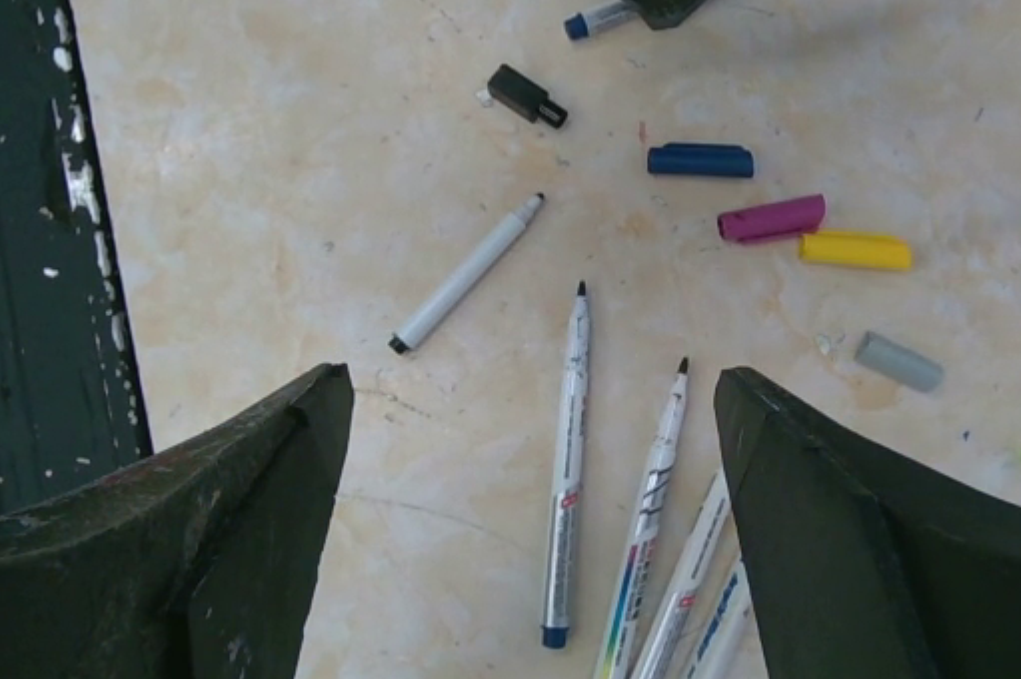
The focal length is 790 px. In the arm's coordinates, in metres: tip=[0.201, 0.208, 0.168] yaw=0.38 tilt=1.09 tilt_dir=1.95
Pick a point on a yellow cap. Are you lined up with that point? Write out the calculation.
Yellow cap: at (878, 252)
Going straight down, the gripper lands at: (540, 416)
Offset right in the picture ≈ 0.130 m
Offset up in the picture ≈ 0.062 m
Picture right, in the arm's axes = (cos(yaw), sin(yaw)) = (cos(0.38), sin(0.38)) = (0.929, 0.371)
Picture up, in the arm's axes = (-sin(yaw), cos(yaw)) = (-0.371, 0.929)
Move = offset right × picture right + offset up × picture up = 0.130 × (0.929, 0.371) + 0.062 × (-0.371, 0.929) = (0.098, 0.106) m
New position = tip + move = (0.201, 0.208) + (0.098, 0.106) = (0.299, 0.314) m
Distance to move = √(0.098² + 0.106²) = 0.144 m
Lined up (within 0.02 m)? 0.144 ≥ 0.02, so no
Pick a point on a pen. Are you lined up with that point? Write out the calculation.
Pen: at (566, 478)
Going straight down, the gripper lands at: (540, 416)
Offset right in the picture ≈ 0.009 m
Offset up in the picture ≈ -0.023 m
Picture right, in the arm's axes = (cos(yaw), sin(yaw)) = (cos(0.38), sin(0.38)) = (0.929, 0.371)
Picture up, in the arm's axes = (-sin(yaw), cos(yaw)) = (-0.371, 0.929)
Move = offset right × picture right + offset up × picture up = 0.009 × (0.929, 0.371) + (-0.023) × (-0.371, 0.929) = (0.017, -0.018) m
New position = tip + move = (0.201, 0.208) + (0.017, -0.018) = (0.218, 0.190) m
Distance to move = √(0.017² + (-0.018)²) = 0.025 m
Lined up (within 0.02 m)? 0.025 ≥ 0.02, so no
